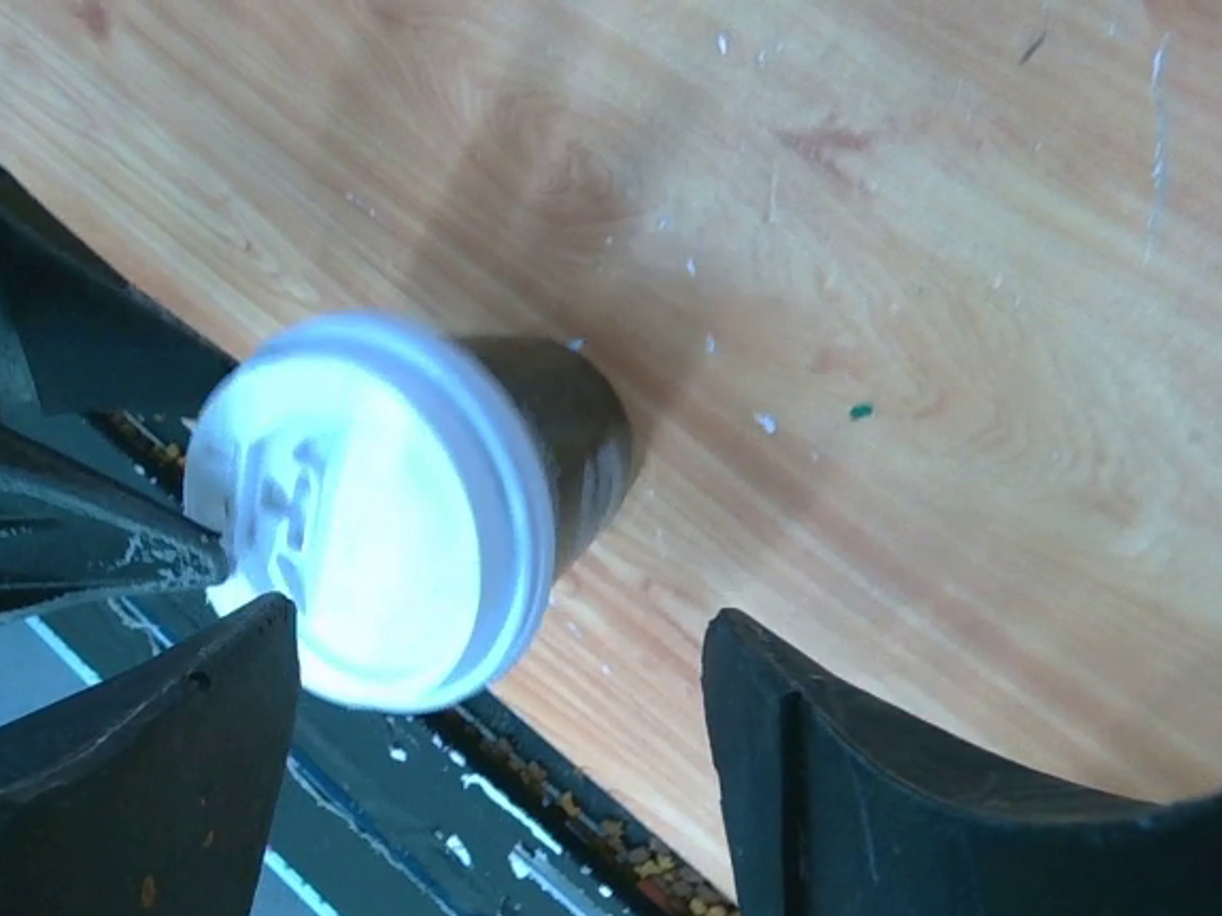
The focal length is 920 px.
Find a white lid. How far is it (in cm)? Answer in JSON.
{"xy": [366, 447], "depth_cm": 18.1}
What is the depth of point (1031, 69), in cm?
19.8
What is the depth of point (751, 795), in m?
0.112
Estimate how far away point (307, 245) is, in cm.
30.5
